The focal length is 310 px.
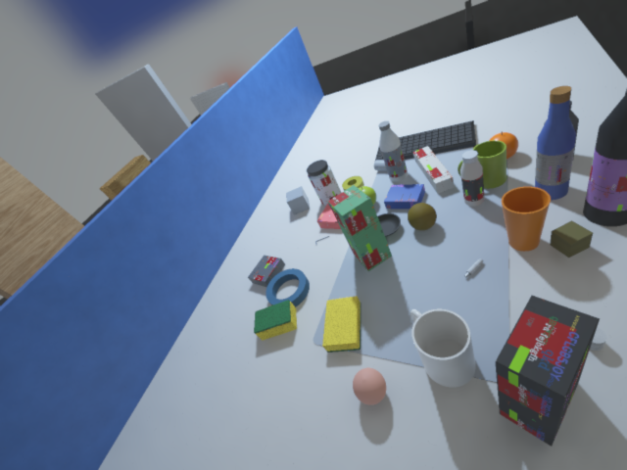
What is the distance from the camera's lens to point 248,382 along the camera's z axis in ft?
2.17

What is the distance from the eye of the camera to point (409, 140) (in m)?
1.03

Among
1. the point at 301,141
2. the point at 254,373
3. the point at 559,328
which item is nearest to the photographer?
the point at 559,328

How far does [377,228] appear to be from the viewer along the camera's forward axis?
0.68 metres

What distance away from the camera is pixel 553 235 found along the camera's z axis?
581 millimetres

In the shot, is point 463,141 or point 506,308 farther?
point 463,141

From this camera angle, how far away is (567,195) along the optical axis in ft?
2.18

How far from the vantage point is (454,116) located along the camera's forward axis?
3.484ft

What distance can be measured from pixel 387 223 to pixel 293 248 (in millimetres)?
280

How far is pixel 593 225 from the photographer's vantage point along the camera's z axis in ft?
1.95

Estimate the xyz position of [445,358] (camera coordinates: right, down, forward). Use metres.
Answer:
(0.186, 0.175, 0.438)

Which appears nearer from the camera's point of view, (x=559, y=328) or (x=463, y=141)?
(x=559, y=328)

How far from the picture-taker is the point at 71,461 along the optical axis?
2.032 ft

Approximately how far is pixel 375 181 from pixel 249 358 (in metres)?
0.63

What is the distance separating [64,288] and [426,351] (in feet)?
2.35

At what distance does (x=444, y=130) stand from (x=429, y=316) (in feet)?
2.33

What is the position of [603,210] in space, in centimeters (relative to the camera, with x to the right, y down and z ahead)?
(52.8, -4.5, 56.5)
